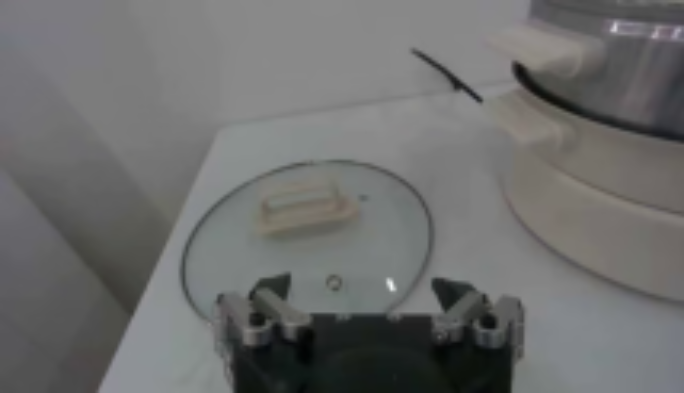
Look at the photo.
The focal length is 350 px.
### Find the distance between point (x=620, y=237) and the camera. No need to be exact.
11 inches

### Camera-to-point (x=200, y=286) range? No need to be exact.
14 inches

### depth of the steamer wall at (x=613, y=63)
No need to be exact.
9 inches

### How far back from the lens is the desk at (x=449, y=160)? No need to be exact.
19 inches

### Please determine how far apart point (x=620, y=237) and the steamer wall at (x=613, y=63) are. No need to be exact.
5 inches

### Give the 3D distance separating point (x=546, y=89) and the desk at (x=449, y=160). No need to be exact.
8 inches

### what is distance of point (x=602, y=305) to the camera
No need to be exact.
11 inches

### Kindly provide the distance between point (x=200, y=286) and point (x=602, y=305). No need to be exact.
14 inches

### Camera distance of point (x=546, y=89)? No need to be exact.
11 inches

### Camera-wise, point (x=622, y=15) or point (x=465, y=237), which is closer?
point (x=622, y=15)

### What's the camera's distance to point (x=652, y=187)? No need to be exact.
10 inches

